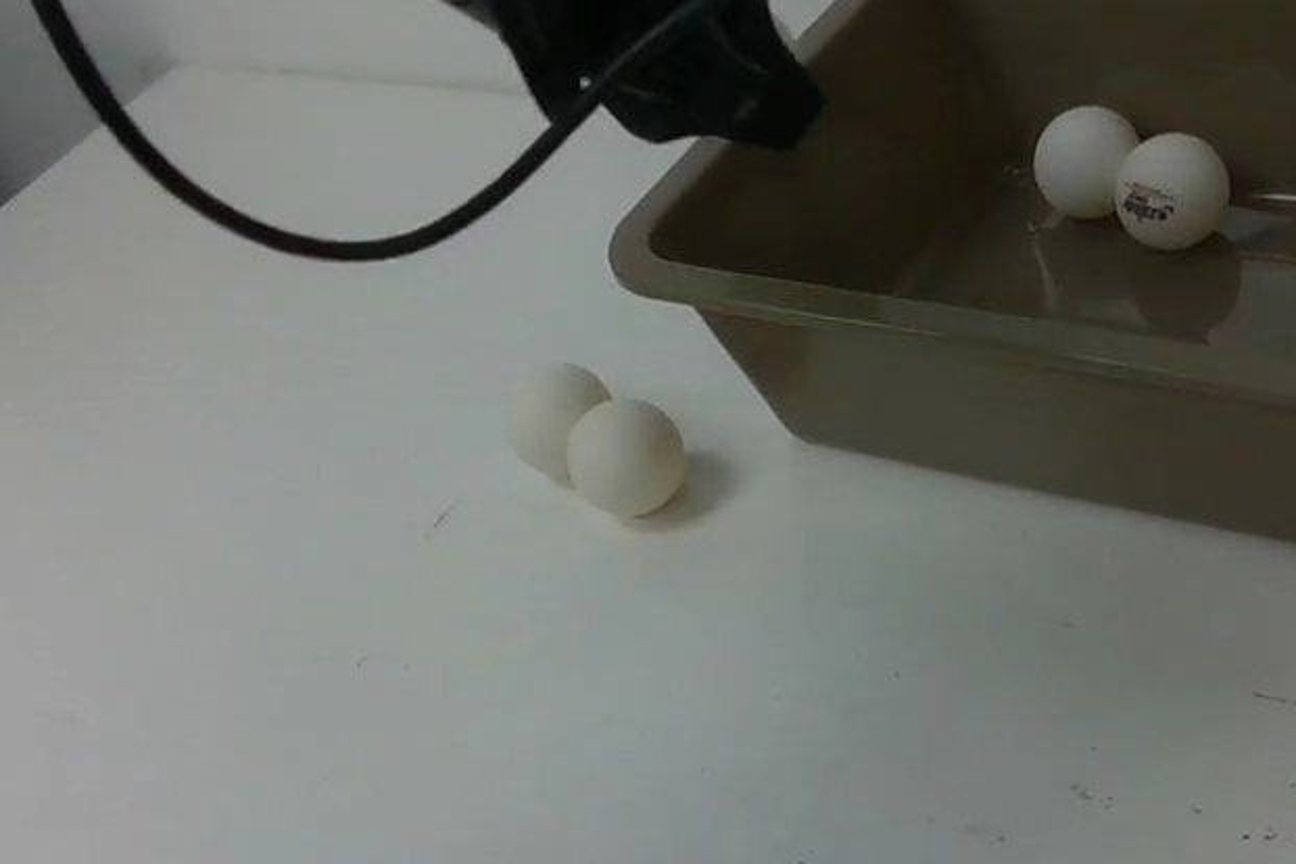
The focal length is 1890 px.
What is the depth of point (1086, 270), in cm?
70.0
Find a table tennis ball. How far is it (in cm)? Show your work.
Location: (1167, 178)
Edges: (1130, 232), (1211, 151)
Apparent span = √((1211 - 1130)² + (232 - 151)²) = 115 px
Physical span ≈ 3.9 cm
Distance from the camera = focal length × physical span / apparent span = 1890 × 3.9 / 115 = 64.1 cm
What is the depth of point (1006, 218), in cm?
73.6
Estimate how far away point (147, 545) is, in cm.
72.5
